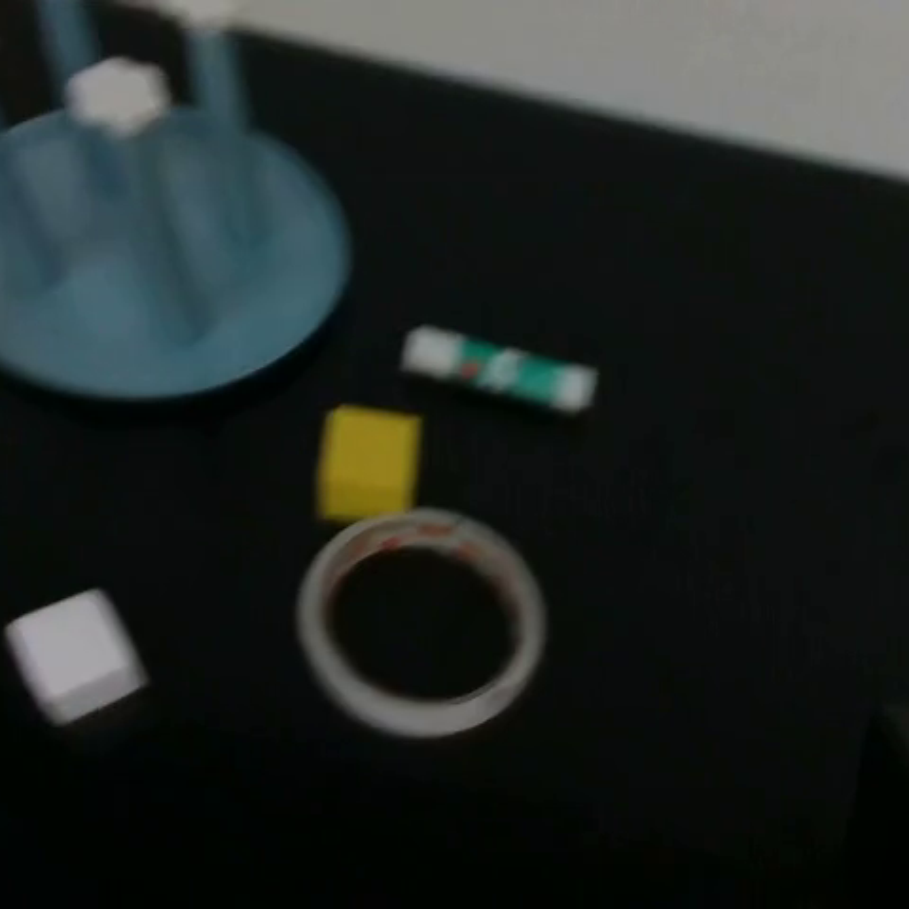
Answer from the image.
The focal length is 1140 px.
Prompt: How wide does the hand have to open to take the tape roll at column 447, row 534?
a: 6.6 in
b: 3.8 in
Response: b

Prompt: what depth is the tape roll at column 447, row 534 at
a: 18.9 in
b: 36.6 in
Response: a

